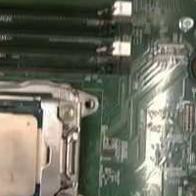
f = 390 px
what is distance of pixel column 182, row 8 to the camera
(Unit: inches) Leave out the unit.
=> 8.9
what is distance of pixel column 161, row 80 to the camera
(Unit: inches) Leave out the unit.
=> 8.8
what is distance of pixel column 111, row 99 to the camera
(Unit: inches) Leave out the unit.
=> 8.6
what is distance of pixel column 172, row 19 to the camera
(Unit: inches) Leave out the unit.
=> 8.9
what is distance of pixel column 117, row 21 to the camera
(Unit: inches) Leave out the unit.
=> 8.0
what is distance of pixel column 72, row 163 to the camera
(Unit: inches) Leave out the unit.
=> 8.2
